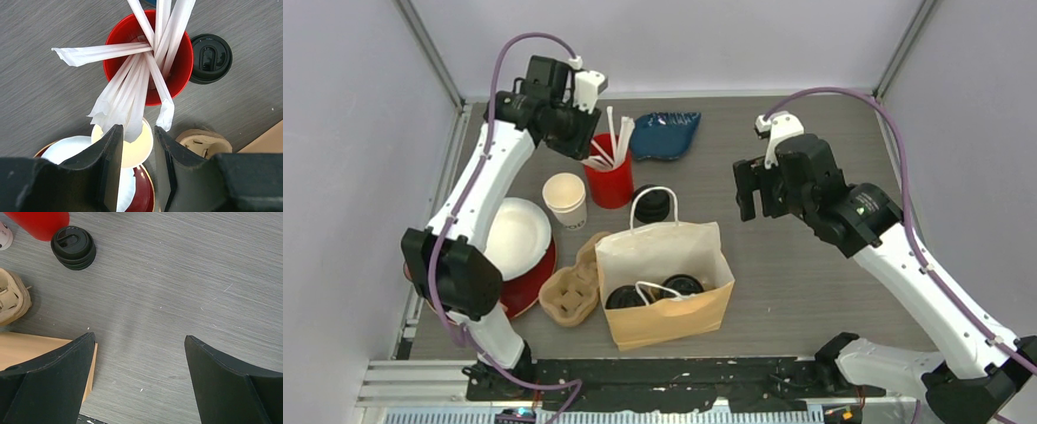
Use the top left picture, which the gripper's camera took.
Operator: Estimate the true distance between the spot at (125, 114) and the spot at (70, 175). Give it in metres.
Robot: ~0.137 m
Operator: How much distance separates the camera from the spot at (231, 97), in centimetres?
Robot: About 35.5 cm.
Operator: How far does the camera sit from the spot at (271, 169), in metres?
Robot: 0.033 m, roughly.
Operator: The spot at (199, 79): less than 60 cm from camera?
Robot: Yep
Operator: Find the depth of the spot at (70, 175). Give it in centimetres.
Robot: Roughly 4.5 cm.
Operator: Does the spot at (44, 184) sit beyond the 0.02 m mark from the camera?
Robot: Yep
